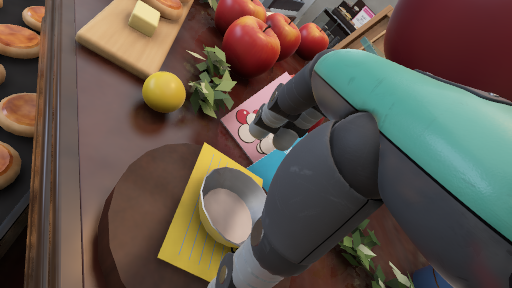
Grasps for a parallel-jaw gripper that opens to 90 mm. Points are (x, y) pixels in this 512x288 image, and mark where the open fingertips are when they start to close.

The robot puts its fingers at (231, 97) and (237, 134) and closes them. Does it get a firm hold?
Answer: No

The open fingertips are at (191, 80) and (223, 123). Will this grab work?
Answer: Yes

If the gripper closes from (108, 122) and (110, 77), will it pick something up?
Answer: No

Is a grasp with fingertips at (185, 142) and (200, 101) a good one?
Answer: No

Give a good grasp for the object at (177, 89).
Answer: [[129, 108], [191, 110]]

